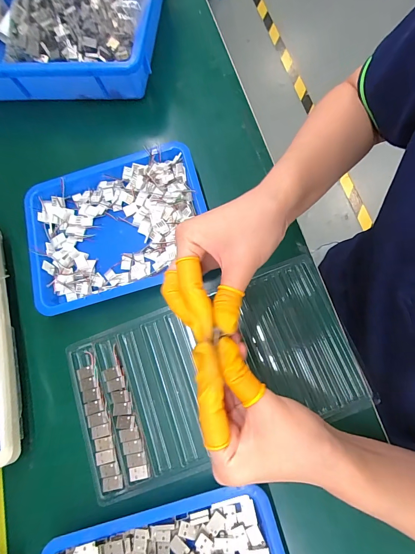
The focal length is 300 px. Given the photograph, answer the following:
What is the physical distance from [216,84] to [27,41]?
0.27m

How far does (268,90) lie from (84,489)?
63.19 inches

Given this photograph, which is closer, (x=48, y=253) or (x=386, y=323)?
(x=386, y=323)

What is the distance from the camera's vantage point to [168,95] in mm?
438

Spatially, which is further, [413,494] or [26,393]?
[26,393]

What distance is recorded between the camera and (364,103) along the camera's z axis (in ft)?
0.97

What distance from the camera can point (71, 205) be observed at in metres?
0.39

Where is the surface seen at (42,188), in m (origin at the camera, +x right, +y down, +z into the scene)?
(-0.208, -0.111, 0.374)

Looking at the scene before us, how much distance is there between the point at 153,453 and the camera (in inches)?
11.73

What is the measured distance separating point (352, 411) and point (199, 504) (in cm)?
16.8

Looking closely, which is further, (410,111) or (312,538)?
(312,538)

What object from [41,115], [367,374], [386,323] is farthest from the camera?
[41,115]

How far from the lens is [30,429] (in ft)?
1.07

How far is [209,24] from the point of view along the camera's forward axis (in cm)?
46.0

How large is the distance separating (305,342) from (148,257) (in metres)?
0.20

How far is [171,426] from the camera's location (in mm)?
306

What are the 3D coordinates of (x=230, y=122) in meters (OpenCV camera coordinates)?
(0.031, -0.208, 0.399)

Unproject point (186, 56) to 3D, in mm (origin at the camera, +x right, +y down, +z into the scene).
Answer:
(-32, -335, 453)

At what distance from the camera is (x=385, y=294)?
0.27 m

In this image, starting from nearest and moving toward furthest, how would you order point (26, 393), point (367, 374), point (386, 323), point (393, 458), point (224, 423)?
point (224, 423) → point (393, 458) → point (386, 323) → point (367, 374) → point (26, 393)

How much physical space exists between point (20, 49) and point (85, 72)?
0.14 metres

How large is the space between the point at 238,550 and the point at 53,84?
1.880 feet

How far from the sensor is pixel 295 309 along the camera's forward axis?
32.7 cm
